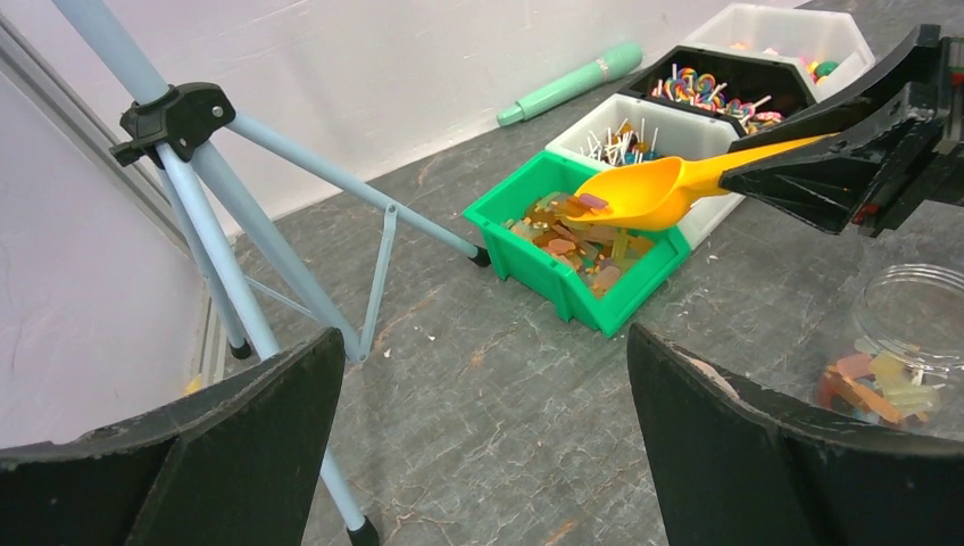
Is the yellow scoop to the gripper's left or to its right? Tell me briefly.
Hmm, right.
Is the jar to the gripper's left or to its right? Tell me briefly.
Hmm, right.
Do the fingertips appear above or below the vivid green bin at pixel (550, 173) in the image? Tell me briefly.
In the image, the fingertips are below the vivid green bin at pixel (550, 173).
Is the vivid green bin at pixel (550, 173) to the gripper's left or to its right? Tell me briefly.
Hmm, right.
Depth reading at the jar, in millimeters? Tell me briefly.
About 302 mm from the camera.
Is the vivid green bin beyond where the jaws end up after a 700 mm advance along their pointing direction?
No
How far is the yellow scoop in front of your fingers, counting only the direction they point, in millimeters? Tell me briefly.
222 mm.
